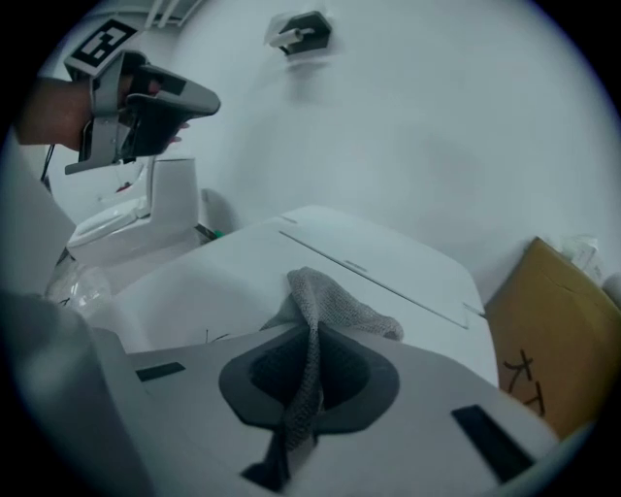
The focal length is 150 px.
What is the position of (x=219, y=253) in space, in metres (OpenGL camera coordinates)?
(-0.126, -0.009, -0.181)

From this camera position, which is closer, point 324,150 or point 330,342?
point 330,342

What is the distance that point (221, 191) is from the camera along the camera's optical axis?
2.579ft

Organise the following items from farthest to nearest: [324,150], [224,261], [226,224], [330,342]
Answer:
[226,224]
[324,150]
[224,261]
[330,342]

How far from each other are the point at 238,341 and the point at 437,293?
24.4 centimetres

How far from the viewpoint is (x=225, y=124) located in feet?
1.85

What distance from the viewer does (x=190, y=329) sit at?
96 mm

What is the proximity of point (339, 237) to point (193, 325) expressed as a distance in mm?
239

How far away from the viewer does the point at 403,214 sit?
0.38 meters

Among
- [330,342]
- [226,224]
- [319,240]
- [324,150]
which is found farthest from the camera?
[226,224]

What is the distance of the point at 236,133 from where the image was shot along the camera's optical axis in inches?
22.03

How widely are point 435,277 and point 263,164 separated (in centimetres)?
68.0

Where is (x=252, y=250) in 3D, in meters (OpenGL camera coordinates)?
(-0.084, -0.005, -0.197)

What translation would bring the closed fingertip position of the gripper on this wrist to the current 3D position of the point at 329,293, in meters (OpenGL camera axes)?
(0.021, 0.014, -0.016)

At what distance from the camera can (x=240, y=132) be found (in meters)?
0.55

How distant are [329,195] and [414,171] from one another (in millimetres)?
269

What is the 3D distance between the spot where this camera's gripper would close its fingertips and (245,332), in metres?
0.05

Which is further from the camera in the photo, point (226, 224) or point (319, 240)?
point (226, 224)

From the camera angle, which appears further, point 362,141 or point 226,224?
point 226,224

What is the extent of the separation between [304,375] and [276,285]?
0.301 feet

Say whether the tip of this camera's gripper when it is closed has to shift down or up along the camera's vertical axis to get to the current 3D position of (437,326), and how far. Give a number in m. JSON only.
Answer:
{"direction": "down", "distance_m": 0.038}

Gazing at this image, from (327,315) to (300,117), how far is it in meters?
0.58

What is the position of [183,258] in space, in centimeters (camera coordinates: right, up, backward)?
(-17.2, -1.5, -15.9)

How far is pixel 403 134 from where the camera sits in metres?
0.29

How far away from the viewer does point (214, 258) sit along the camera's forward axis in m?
0.17

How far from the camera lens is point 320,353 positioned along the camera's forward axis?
89mm

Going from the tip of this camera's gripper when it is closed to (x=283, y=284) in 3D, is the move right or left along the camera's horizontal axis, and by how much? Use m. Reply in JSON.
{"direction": "left", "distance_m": 0.025}
